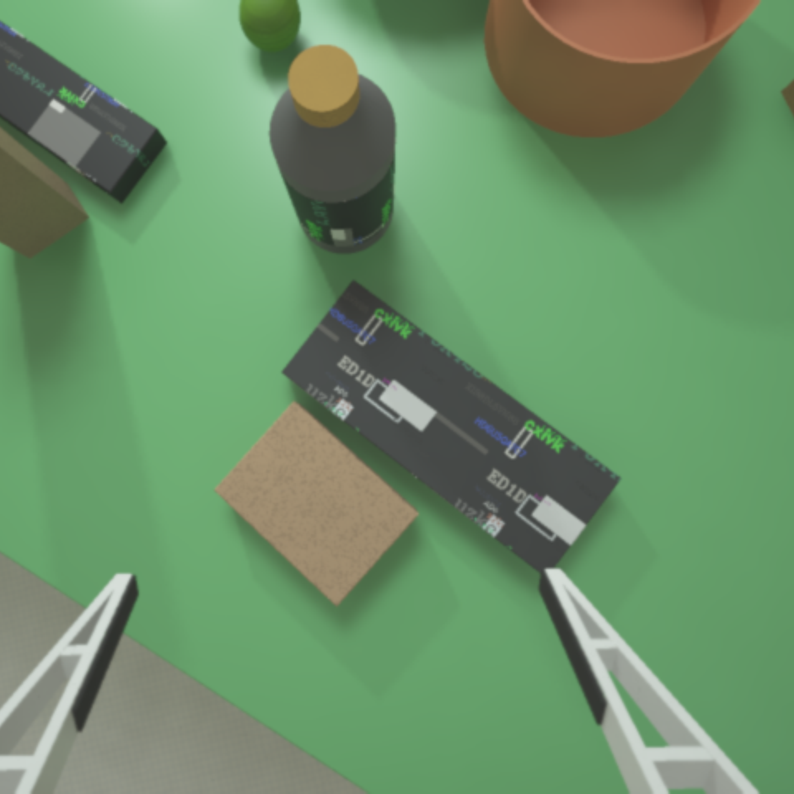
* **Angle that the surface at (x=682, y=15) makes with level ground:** 0 degrees
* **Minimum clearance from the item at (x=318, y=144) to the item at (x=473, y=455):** 1 in
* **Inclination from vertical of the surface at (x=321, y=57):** 90 degrees
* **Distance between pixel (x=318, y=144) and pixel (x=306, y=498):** 7 in
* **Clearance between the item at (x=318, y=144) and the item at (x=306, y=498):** 4 in
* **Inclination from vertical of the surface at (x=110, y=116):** 90 degrees
